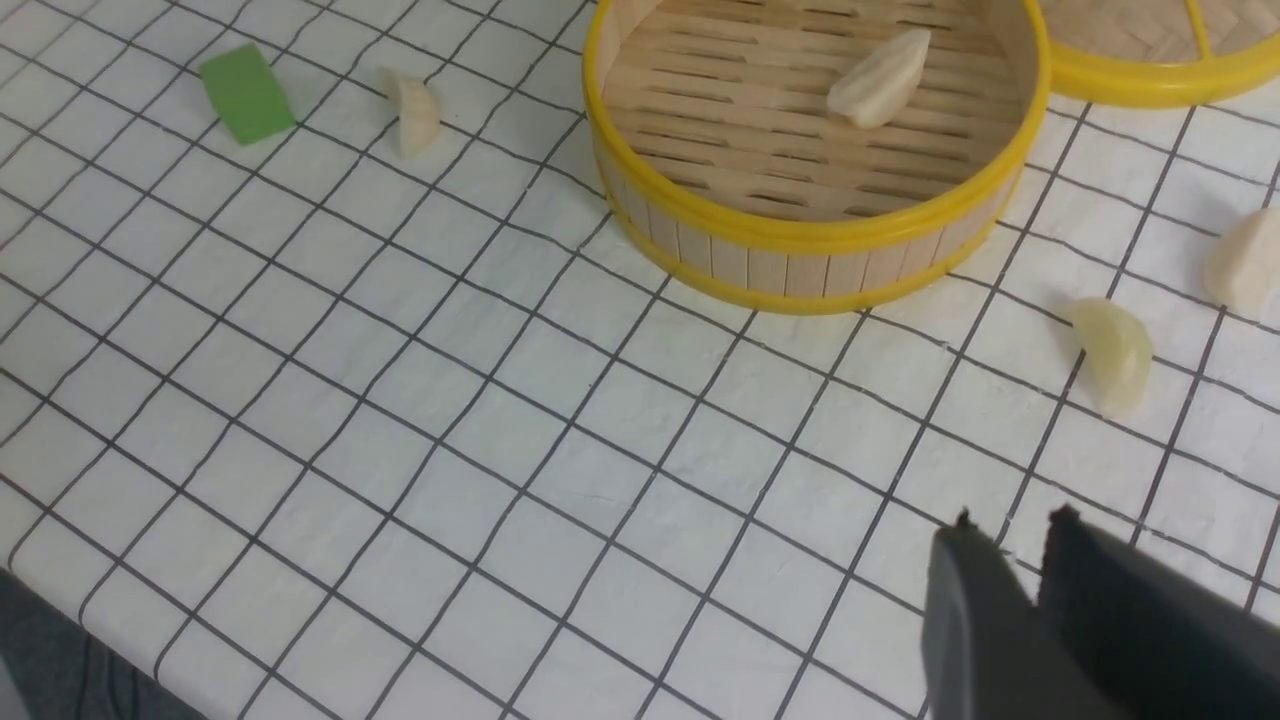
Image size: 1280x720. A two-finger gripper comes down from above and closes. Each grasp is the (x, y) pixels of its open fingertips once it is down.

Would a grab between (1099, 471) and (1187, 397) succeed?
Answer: No

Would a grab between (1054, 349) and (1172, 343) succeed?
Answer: Yes

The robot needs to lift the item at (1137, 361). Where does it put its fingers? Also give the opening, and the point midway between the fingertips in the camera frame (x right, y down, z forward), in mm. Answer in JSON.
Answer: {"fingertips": [[1062, 353], [1160, 332]], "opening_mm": 47, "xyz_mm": [210, -16, 424]}

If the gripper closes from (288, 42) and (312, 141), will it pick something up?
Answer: No

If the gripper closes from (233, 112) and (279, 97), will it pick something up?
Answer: No

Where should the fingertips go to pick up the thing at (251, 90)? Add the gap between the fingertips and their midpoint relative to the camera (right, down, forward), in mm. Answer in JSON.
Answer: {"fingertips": [[208, 120], [299, 80]], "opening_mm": 56, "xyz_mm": [-236, -161, 532]}

